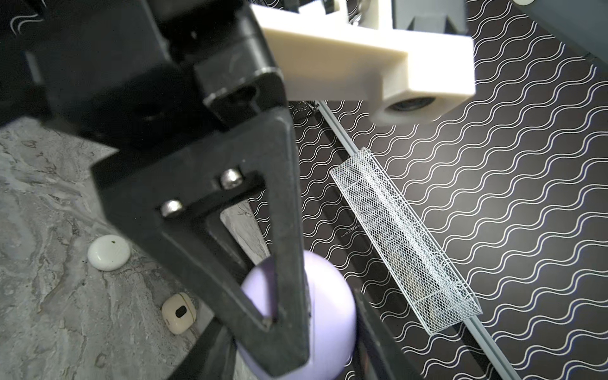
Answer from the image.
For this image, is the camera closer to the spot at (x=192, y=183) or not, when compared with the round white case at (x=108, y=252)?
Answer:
yes
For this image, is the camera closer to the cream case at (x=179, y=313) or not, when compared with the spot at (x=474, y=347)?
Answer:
yes
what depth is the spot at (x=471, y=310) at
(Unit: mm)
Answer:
around 404 mm
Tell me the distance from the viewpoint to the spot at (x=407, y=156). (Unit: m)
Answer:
around 0.621 m
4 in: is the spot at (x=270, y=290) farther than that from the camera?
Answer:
no
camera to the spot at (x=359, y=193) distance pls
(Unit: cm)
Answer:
around 51.9 cm
